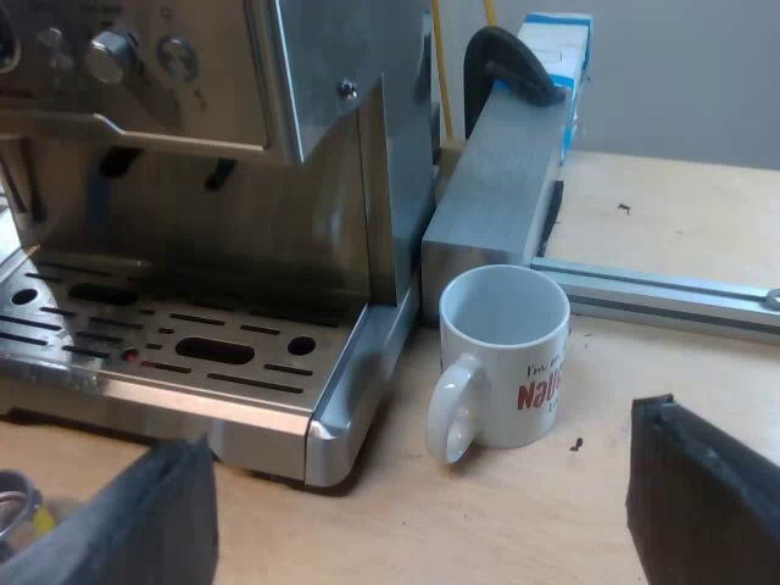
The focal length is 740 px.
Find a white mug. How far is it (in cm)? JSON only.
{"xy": [502, 313], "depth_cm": 51.3}
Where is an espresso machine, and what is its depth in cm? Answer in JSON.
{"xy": [217, 170], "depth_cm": 50.2}
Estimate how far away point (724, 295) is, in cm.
56.0
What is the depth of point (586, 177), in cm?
75.7
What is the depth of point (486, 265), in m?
0.542
